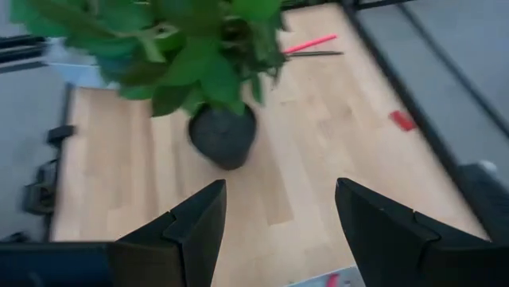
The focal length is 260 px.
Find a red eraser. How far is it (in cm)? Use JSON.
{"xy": [398, 116], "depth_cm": 53.7}
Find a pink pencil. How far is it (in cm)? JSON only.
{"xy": [332, 36], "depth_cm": 66.4}
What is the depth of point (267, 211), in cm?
45.5
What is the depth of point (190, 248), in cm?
6.4
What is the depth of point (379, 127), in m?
0.529
